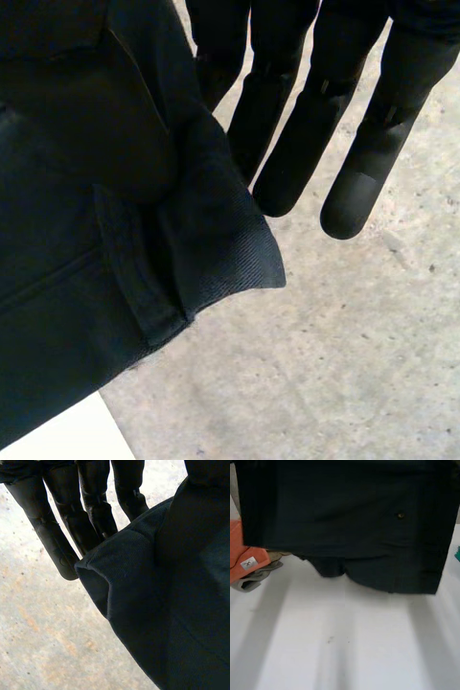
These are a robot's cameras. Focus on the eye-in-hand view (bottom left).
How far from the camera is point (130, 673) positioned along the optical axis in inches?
23.97

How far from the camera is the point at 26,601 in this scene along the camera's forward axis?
641 millimetres

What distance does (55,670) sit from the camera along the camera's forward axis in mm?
596

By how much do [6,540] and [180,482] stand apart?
74.5cm

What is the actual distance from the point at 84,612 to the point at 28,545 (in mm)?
318

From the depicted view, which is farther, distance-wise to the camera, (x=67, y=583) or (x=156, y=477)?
(x=156, y=477)

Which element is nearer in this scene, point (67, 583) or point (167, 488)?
point (67, 583)

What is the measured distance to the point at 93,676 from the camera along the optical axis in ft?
1.97

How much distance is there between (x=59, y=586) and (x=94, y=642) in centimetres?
22.5

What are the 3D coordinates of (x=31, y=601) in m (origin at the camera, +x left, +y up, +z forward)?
(0.282, -0.090, 0.642)

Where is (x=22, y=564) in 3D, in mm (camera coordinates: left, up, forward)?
(326, 36, 671)

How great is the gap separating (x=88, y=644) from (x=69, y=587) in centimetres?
20.4

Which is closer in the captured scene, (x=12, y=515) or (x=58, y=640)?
(x=58, y=640)

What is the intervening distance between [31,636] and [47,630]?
0.05 meters

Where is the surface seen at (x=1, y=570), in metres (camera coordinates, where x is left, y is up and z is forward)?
(0.394, 0.017, 0.661)

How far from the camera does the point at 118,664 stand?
2.012ft

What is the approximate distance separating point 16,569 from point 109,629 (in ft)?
1.26

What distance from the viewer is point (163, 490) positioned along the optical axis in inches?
31.39

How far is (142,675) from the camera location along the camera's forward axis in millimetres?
611

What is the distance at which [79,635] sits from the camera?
0.63 metres

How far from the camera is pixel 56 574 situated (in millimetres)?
672
